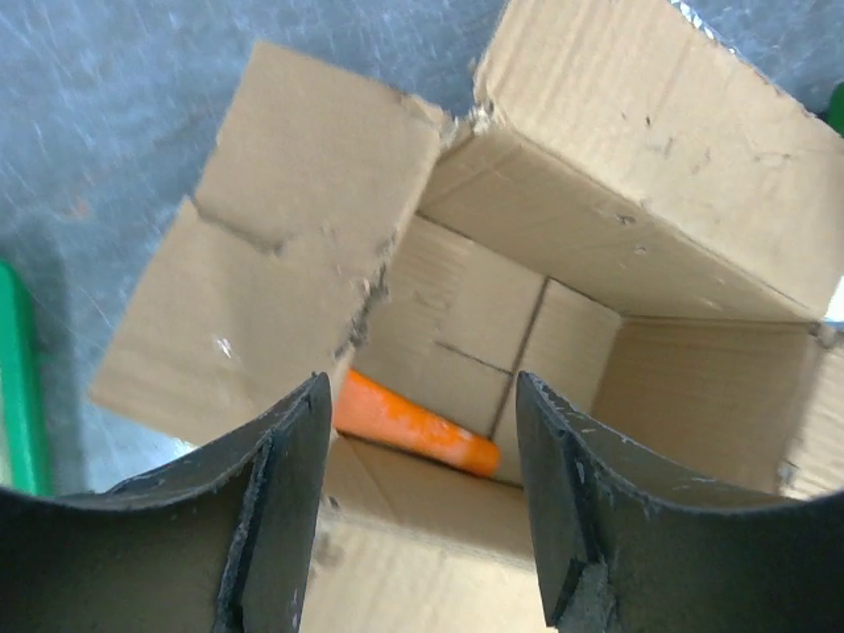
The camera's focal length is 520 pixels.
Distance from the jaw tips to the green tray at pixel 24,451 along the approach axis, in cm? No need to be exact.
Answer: about 5 cm
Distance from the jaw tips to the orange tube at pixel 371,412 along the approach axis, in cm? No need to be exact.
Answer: about 11 cm
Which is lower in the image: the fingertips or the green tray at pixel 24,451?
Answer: the green tray at pixel 24,451
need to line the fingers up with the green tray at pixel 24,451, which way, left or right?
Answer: left
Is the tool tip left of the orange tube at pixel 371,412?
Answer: no
